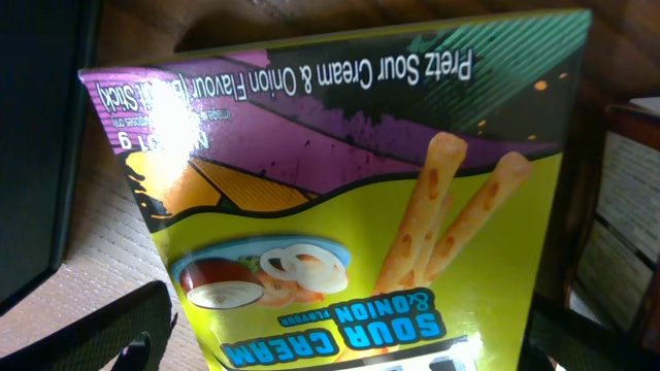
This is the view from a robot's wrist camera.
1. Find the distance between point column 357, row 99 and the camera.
54 millimeters
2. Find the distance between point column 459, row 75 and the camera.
50 millimeters
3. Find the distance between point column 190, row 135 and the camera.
60 millimeters
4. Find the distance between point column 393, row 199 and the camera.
61 millimeters
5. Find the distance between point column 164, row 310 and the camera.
91 millimeters
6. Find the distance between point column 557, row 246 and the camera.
85 millimeters
